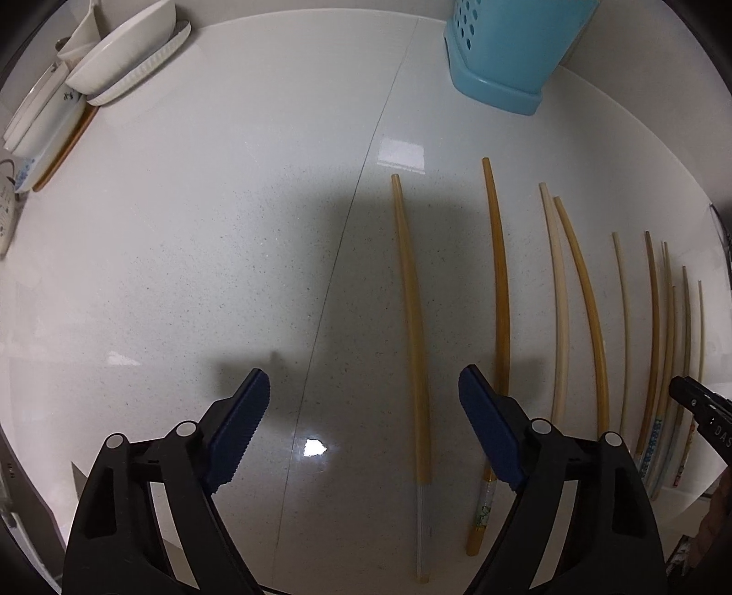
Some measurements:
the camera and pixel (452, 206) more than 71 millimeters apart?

Yes

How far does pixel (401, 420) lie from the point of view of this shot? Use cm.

Estimated at 11.4 centimeters.

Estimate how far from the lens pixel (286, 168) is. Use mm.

The depth is 140 millimeters.

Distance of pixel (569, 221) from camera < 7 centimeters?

No

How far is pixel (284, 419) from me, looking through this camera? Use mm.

114 millimeters or so.

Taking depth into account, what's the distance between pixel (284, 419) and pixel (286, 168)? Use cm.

~12.9 centimeters

